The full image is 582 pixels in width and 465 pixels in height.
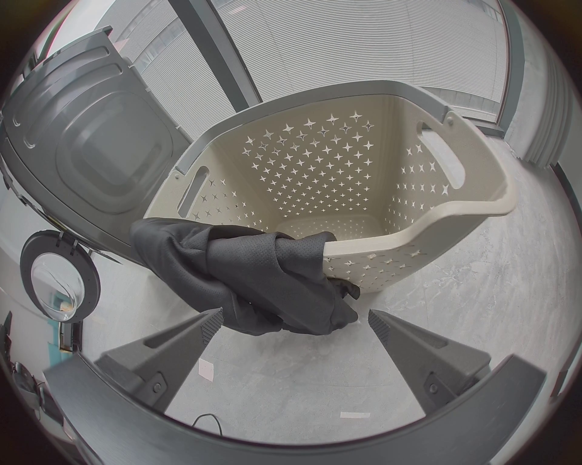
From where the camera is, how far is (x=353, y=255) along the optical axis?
104 millimetres

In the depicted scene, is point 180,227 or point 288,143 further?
point 288,143

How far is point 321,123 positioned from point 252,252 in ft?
0.828

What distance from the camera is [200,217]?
25.6 cm

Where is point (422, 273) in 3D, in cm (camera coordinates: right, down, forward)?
(33.4, 10.7, 31.9)

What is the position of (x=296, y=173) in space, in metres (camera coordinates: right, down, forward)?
(0.013, -0.134, 0.345)

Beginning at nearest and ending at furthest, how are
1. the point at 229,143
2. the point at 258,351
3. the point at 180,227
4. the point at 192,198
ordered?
the point at 180,227, the point at 192,198, the point at 229,143, the point at 258,351

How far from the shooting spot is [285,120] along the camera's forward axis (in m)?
0.243

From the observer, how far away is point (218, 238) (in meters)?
0.136

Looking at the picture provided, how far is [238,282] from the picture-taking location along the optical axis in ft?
0.424

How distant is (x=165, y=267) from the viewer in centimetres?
11.9

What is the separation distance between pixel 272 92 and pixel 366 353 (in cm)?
100.3

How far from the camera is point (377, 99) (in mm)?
179

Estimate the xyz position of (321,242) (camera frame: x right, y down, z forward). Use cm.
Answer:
(2.2, 0.7, 10.9)

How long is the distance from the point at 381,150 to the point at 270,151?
0.218m

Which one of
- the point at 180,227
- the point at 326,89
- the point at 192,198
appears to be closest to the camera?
the point at 180,227

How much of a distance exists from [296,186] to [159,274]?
334mm

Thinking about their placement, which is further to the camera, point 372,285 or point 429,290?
point 429,290

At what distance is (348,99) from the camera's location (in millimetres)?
195

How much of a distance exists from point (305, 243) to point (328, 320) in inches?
6.80

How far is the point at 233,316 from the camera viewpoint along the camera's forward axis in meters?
0.141

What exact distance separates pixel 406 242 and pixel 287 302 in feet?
0.374

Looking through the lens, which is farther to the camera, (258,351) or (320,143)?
(258,351)
